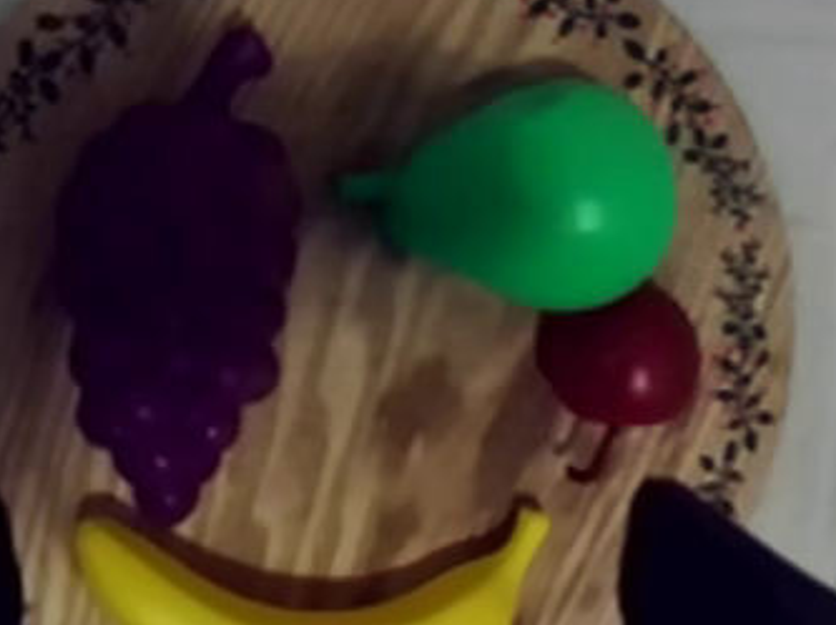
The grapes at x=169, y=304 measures 6.1 cm across.
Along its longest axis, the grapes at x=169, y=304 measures 11.8 cm.
